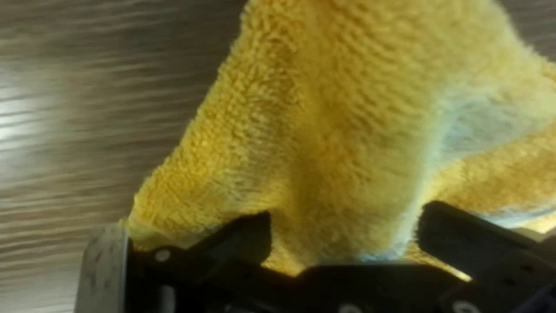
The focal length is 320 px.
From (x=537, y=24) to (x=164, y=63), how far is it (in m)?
0.13

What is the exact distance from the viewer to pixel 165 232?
0.12 metres

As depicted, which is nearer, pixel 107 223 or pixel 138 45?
pixel 138 45

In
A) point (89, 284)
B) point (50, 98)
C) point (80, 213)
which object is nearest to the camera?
point (89, 284)

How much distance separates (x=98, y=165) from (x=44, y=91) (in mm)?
30

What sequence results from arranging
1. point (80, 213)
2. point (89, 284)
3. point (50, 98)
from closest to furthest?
point (89, 284), point (50, 98), point (80, 213)

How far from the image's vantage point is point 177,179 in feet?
0.38

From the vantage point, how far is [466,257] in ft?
0.36

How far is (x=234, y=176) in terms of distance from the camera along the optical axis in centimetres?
11.5

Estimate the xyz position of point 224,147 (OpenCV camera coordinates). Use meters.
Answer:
(-0.019, -0.004, 0.110)

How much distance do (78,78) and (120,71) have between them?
0.01 meters

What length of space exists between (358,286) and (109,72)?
0.10m

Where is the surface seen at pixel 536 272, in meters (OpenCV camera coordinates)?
(0.065, 0.029, 0.080)

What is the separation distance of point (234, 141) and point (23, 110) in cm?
7.2

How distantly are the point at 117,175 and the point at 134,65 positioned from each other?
44mm

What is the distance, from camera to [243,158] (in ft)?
0.37

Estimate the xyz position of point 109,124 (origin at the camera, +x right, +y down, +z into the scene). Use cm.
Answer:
(-6.0, -1.2, 11.3)

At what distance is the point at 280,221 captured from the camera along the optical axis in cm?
12.5

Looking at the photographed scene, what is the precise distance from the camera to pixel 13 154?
0.12m

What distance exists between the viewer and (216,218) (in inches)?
4.74

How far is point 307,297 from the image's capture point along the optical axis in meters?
0.08

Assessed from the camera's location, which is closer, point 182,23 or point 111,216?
point 182,23

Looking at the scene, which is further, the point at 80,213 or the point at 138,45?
the point at 80,213
